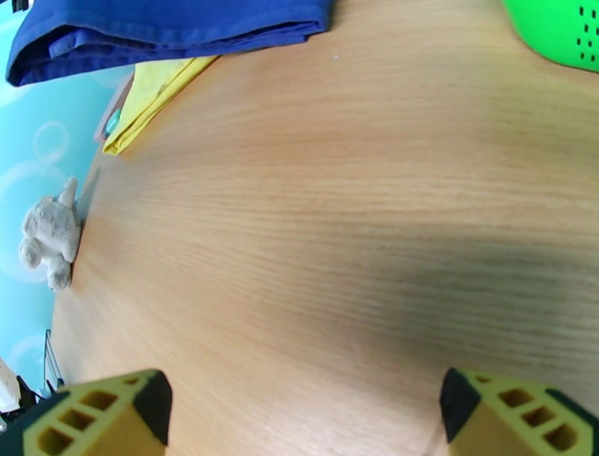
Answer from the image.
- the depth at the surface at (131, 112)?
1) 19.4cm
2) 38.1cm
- 2)
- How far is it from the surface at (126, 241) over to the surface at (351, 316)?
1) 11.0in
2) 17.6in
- 1)
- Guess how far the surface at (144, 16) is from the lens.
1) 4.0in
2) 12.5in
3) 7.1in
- 3)
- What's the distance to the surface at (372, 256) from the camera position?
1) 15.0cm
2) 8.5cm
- 1)
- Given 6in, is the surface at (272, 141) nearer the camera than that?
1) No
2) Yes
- 1)
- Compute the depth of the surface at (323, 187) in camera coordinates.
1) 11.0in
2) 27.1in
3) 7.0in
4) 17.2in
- 3)
